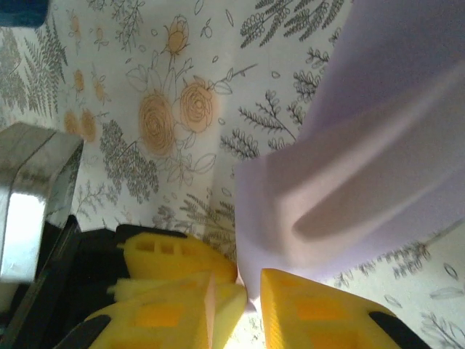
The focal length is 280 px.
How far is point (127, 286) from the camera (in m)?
0.121
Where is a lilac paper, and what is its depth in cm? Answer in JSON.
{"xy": [370, 179], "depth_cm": 10.1}
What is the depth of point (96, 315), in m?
0.064
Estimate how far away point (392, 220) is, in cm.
9.9
